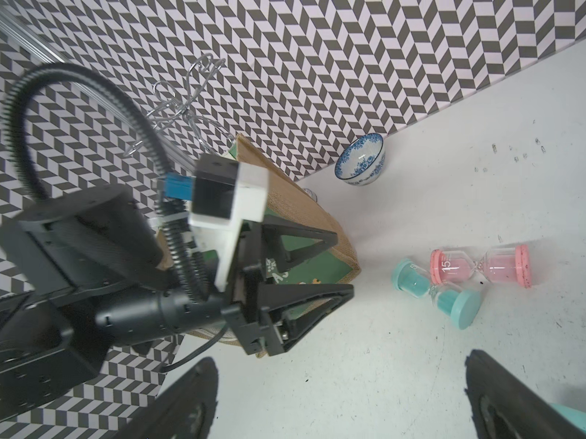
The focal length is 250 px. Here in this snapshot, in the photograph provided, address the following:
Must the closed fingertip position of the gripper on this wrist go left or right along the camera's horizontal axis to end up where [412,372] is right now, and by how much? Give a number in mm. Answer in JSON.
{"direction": "right", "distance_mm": 124}

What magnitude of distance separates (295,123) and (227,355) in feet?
1.755

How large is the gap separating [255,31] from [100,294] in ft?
1.728

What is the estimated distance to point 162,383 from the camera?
72.6 centimetres

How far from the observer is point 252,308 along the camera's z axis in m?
0.191

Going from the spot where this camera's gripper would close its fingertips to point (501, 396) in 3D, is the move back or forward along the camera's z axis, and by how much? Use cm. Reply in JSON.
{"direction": "back", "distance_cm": 3.2}

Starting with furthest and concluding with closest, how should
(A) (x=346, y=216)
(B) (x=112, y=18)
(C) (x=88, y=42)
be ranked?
(C) (x=88, y=42) → (B) (x=112, y=18) → (A) (x=346, y=216)

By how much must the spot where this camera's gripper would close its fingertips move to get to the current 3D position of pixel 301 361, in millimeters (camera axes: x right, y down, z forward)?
(1, 156, 286)

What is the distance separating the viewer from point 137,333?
0.705ft

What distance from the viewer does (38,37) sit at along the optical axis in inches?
27.86

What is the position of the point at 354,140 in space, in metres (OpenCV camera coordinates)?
(0.151, -0.174, 0.574)

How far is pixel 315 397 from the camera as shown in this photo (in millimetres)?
327

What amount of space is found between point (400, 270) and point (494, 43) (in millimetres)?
410

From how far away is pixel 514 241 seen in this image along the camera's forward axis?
0.258 meters

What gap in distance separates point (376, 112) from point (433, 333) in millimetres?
460

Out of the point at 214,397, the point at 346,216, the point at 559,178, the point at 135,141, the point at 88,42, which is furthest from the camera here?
the point at 135,141

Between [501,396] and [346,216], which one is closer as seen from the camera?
[501,396]

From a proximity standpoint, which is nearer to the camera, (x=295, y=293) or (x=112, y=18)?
(x=295, y=293)

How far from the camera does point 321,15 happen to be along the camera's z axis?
0.464 metres

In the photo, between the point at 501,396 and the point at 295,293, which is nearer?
the point at 501,396

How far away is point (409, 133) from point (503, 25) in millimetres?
209

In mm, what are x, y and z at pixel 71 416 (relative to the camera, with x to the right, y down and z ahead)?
(-490, 412, 603)

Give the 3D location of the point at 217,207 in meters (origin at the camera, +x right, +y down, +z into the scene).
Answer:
(-0.048, -0.007, 0.170)

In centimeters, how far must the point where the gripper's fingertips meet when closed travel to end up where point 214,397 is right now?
4.5

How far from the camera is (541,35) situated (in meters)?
0.359

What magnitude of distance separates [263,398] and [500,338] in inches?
13.71

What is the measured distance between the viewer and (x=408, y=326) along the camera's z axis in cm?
29.1
